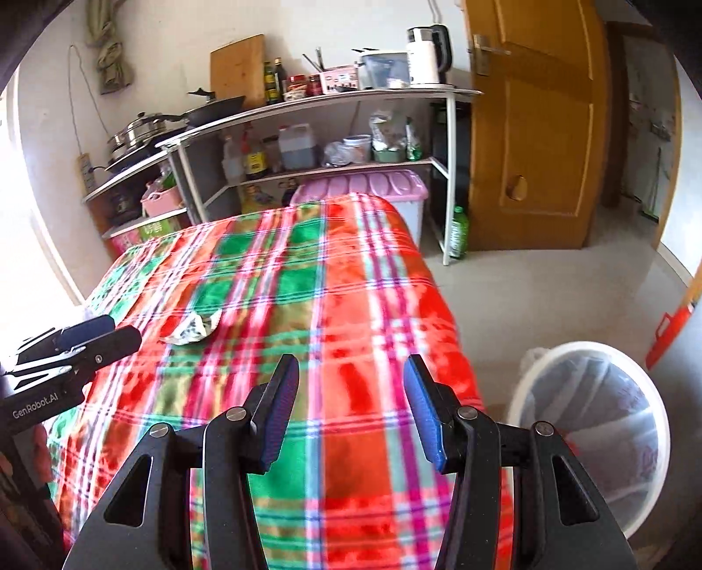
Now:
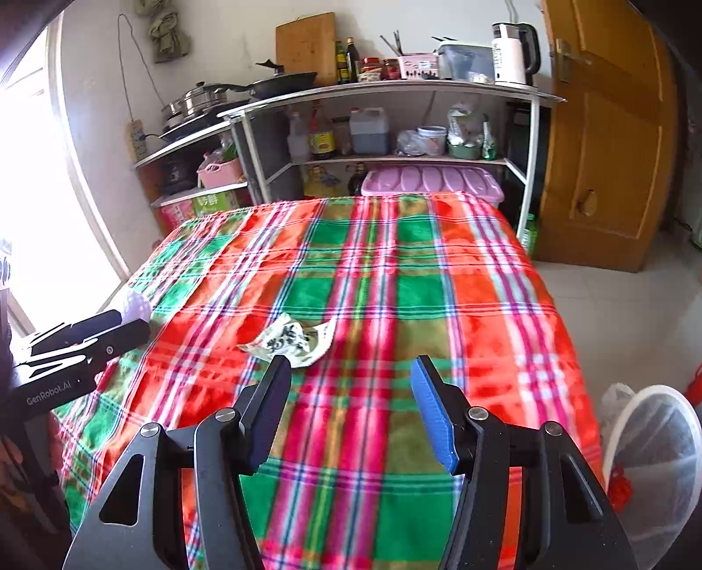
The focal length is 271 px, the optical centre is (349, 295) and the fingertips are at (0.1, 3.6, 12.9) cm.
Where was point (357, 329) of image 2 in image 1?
[244, 315]
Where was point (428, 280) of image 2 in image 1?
[305, 272]
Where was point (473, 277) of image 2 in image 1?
[346, 263]
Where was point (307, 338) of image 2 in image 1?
[204, 326]
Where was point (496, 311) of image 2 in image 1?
[361, 288]
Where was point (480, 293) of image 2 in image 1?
[349, 276]
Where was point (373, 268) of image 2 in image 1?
[264, 268]
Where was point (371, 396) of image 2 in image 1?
[246, 363]
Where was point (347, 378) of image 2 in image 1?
[230, 352]
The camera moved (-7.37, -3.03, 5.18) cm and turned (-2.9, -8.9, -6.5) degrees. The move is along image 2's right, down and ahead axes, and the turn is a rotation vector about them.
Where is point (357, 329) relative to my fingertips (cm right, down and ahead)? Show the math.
Same point in image 1: (244, 315)
Lens distortion: too large to triangulate
Depth ≈ 22.4 cm
Right of the camera = (x − centre x) × depth ÷ focal length = (357 − 349) × 22.4 ÷ 271 = 0.7 cm
Down from the camera = (y − centre y) × depth ÷ focal length = (329 − 295) × 22.4 ÷ 271 = 2.8 cm
Offset = (right, down, depth) − fingertips = (0.7, 2.8, 22.4) − (0.1, 3.6, 12.9) = (0.6, -0.8, 9.5) cm
Is that point where the fingertips would close? no
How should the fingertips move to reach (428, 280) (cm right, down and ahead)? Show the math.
Same point in image 1: (305, 272)
Lens distortion: small
Corrected for the turn = (305, 272) rotated by (2.9, 8.9, 6.5) degrees = (351, 256)
Shift in x = 351 − 428 = -77 px
Pixels from centre = 351 − 349 = 2 px
Depth = (focal length × move right − pixels from centre × move ahead) ÷ shift = (271 × (-7.37) − 2 × 5.18) ÷ (-77) = (-1997.27 − 10.36) ÷ (-77) = -2007.63 ÷ (-77) = 26.1 cm
Right of the camera ≈ 7.8 cm
Down from the camera ≈ -1.4 cm
Offset = (right, down, depth) − fingertips = (7.8, -1.4, 26.1) − (0.1, 3.6, 12.9) = (7.7, -5.0, 13.2) cm
Is that point where the fingertips would close? no
